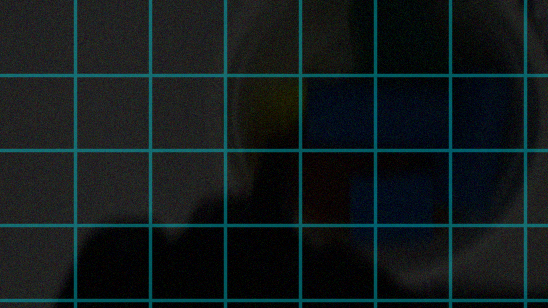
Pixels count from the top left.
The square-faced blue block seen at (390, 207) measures 3.8 cm across.
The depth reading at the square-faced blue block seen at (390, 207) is 27.3 cm.
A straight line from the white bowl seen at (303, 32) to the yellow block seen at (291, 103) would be 3.6 cm long.
